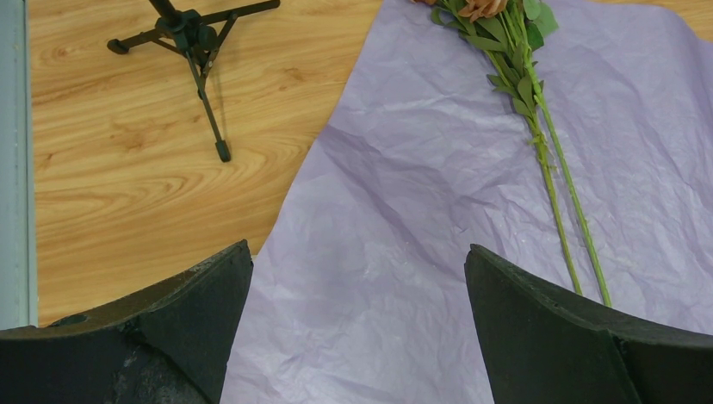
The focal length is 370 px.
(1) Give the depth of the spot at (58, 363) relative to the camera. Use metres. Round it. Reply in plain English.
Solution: The range from the camera to the spot at (58, 363) is 0.05 metres.
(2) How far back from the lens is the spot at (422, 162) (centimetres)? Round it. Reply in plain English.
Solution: From the viewpoint of this photo, the spot at (422, 162) is 37 centimetres away.
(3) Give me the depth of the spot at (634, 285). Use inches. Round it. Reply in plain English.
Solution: Seen from the camera, the spot at (634, 285) lies at a depth of 13 inches.
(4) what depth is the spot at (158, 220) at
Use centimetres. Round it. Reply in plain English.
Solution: The camera sees the spot at (158, 220) at a depth of 37 centimetres.
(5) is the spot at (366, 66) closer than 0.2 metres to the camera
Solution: No.
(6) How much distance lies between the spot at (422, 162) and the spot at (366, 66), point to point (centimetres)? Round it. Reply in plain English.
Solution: Taking depth into account, the spot at (422, 162) and the spot at (366, 66) are 12 centimetres apart.
